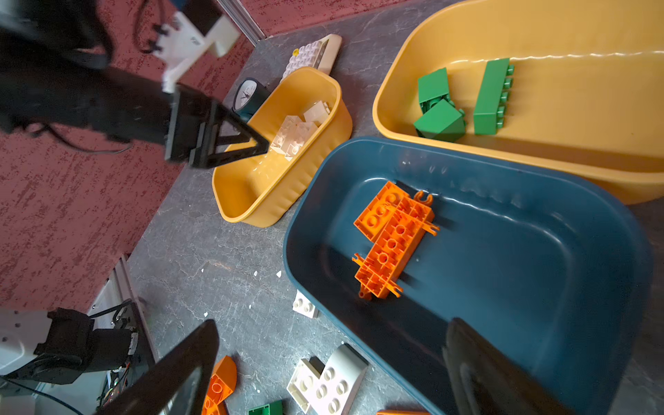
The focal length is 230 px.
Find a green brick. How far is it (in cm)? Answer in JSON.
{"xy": [492, 98], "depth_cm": 22.4}
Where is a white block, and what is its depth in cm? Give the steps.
Location: (303, 309)
Edges: (295, 299), (313, 317)
Apparent size = √((313 - 295)² + (317 - 299)²) = 25 px
Real size ≈ 3.0 cm
Depth = focal length · real size / apparent size = 230 · 3.0 / 25 = 27.6 cm
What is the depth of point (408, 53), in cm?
27.4
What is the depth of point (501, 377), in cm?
6.7
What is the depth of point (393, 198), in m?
0.266
